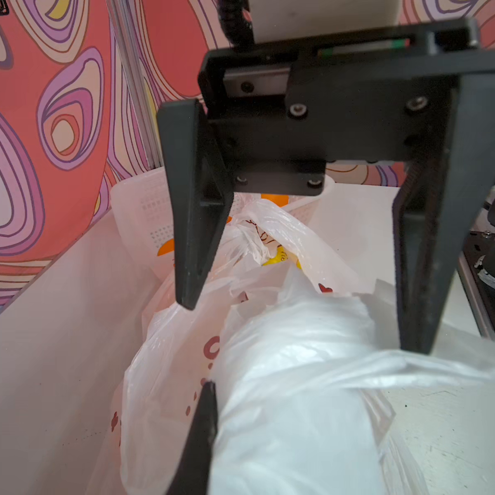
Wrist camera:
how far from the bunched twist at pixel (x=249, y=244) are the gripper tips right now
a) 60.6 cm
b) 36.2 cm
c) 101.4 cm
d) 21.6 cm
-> d)
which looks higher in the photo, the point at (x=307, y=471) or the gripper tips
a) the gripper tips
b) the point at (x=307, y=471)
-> a)
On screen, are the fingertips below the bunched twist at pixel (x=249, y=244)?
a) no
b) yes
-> b)
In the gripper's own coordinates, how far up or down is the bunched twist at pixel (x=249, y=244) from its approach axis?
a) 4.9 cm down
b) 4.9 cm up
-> a)
